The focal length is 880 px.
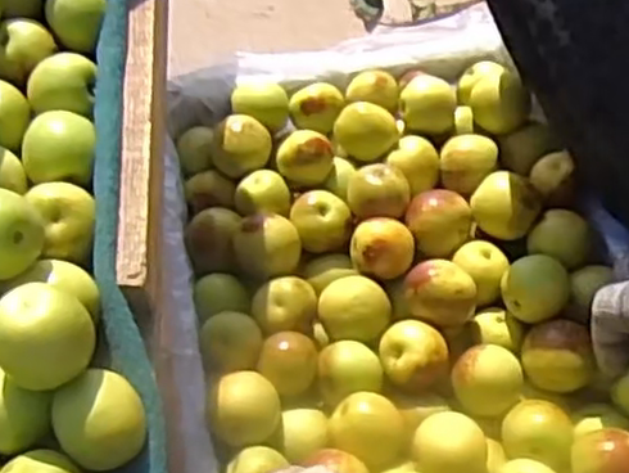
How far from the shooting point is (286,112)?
58.8 centimetres

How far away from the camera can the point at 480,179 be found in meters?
0.553

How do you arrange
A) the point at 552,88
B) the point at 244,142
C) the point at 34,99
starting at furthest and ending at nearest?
the point at 244,142 > the point at 552,88 > the point at 34,99

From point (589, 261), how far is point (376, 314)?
13.2 centimetres

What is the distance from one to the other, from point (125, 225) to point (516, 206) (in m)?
0.257

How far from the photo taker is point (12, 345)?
0.297 metres

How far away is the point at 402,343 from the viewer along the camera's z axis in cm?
48.7

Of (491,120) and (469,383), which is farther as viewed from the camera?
(491,120)

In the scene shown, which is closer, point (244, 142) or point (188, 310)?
point (188, 310)

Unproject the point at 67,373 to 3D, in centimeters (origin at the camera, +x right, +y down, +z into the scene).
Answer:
(-8.8, 4.9, 31.0)

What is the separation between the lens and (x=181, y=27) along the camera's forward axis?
0.956 m

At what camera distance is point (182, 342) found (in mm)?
497

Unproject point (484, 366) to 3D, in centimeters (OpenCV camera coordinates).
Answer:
(9.4, 7.2, 48.8)

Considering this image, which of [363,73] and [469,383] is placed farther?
[363,73]

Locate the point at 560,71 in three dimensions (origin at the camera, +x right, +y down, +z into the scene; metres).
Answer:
(0.123, -0.082, 0.444)

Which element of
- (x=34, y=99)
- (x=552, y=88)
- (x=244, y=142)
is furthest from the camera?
(x=244, y=142)

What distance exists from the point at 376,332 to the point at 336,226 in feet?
0.234

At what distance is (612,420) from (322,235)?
0.642 ft

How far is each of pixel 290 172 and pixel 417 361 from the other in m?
0.152

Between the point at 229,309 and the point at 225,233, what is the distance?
0.047 m

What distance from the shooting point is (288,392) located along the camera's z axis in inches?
19.46

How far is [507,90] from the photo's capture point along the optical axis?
57.0cm

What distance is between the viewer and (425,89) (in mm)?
574
